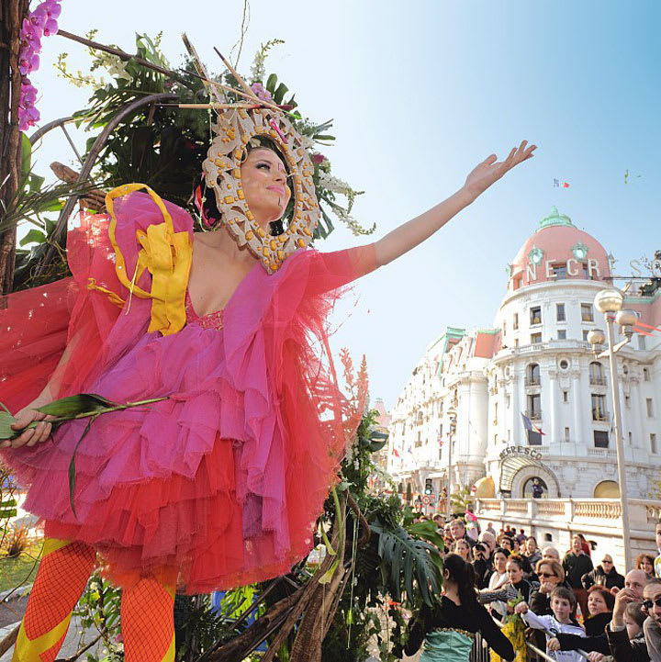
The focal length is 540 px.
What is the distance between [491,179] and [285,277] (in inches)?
34.3

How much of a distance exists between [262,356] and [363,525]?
4.67 feet

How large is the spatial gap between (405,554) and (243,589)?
96 cm

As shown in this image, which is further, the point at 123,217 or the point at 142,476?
the point at 123,217

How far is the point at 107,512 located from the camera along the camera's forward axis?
1.29 meters

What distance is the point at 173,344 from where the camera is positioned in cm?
163

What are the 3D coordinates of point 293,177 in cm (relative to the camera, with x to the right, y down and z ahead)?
(-15, -63, 220)

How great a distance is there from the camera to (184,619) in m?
2.48

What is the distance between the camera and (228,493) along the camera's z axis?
1397 millimetres

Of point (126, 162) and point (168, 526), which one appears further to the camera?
point (126, 162)

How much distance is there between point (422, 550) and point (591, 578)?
575 cm

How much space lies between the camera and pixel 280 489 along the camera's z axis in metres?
1.40

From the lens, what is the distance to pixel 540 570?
589 cm

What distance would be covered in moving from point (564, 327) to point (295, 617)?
119 feet

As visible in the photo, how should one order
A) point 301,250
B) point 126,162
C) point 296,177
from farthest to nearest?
point 126,162, point 296,177, point 301,250

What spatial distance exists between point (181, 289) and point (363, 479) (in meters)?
1.55

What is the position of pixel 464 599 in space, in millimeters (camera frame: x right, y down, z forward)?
(1036, 2064, 4125)

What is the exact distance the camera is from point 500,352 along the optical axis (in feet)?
122

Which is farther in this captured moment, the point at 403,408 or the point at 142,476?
the point at 403,408

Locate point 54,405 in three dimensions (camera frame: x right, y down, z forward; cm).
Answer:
(-69, 19, 133)

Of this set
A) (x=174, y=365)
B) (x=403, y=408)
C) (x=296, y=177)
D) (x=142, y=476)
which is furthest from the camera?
(x=403, y=408)

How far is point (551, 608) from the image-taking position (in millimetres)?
5250

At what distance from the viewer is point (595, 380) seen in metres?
33.8
